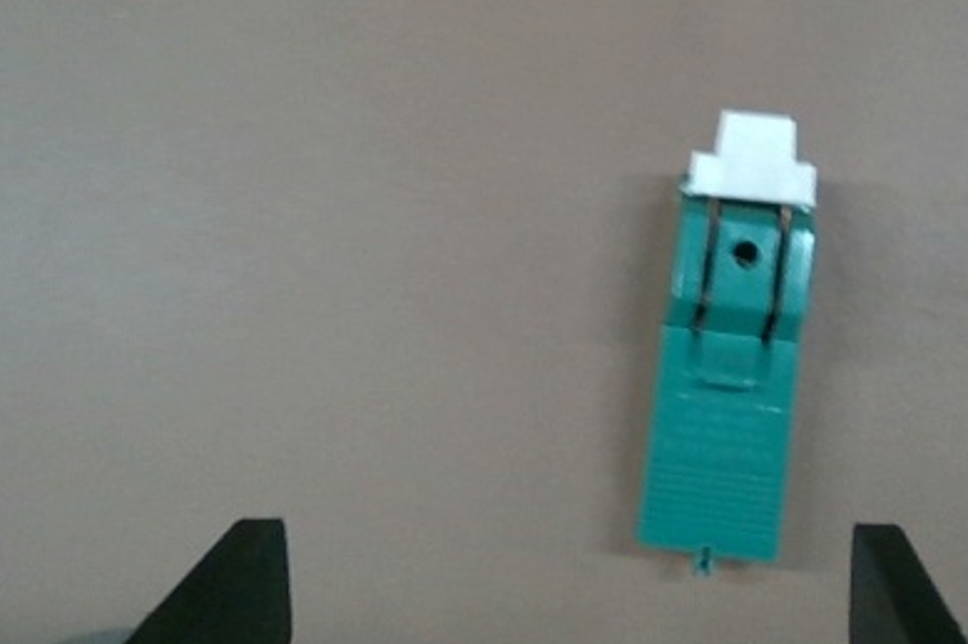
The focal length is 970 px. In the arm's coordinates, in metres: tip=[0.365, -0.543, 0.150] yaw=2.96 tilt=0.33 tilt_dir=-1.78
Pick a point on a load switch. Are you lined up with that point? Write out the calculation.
Load switch: pixel (735, 381)
Spot straight below the gripper: (598, 515)
Offset right in the picture ~ 0.044 m
Offset up in the picture ~ 0.041 m
Picture right, in the arm's axes = (cos(yaw), sin(yaw)) = (cos(2.96), sin(2.96)) = (-0.984, 0.181)
Picture up, in the arm's axes = (-sin(yaw), cos(yaw)) = (-0.181, -0.984)
Move = offset right * picture right + offset up * picture up = 0.044 * (-0.984, 0.181) + 0.041 * (-0.181, -0.984) = (-0.051, -0.032) m
New position = tip + move = (0.365, -0.543) + (-0.051, -0.032) = (0.314, -0.575) m
Length of the move = sqrt((-0.051)**2 + (-0.032)**2) = 0.060 m
Lined up (within 0.02 m)? 0.060 >= 0.02, so no
